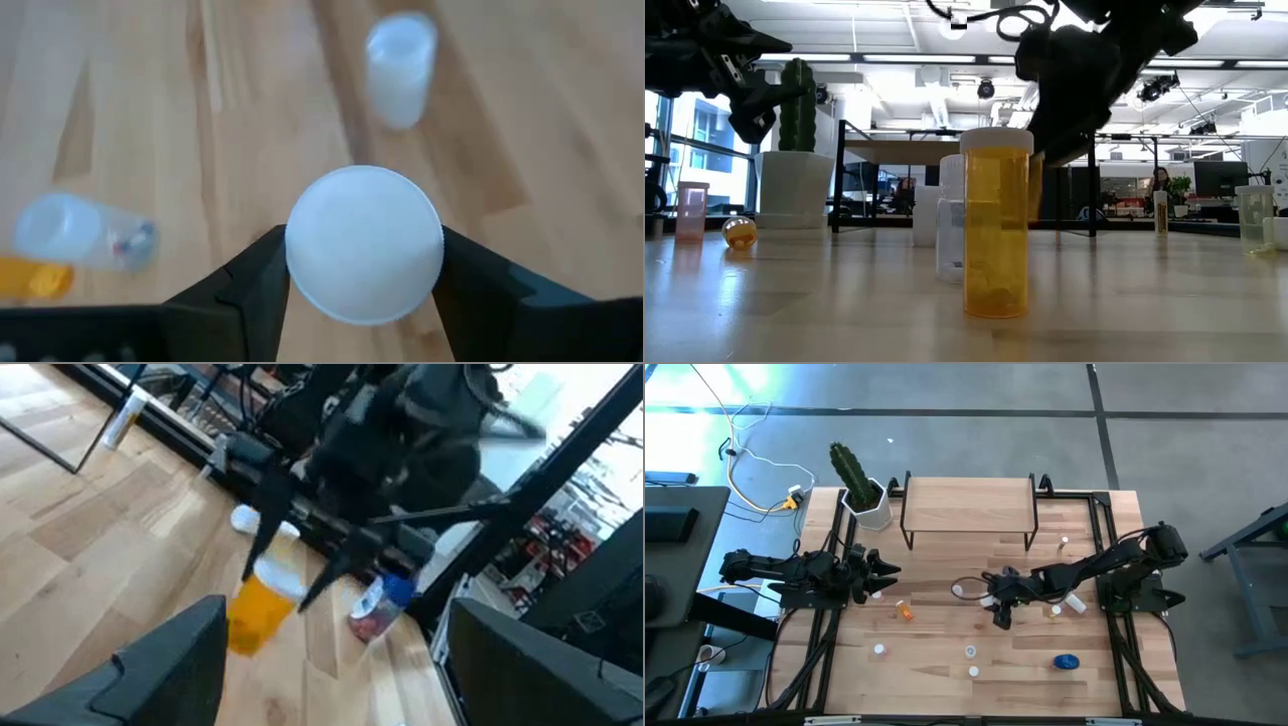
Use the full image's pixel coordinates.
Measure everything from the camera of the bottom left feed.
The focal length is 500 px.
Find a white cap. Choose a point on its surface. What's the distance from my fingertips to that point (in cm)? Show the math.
Where the fingertips would meet: at (349, 621), depth ≈ 11.0 cm
White cap: at (279, 577), depth ≈ 37.5 cm
Forward = object depth - fingertip depth = 37.5 - 11.0 = 26.5 cm
Right of the fingertips ≈ -2.8 cm
Down from the fingertips ≈ 1.3 cm
Straight-line distance = √(forward² + right² + down²) = √(26.5² + (-2.8)² + 1.3²) = 26.7 cm
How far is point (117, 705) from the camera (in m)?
0.060
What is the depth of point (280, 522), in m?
0.426
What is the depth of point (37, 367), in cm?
65.1
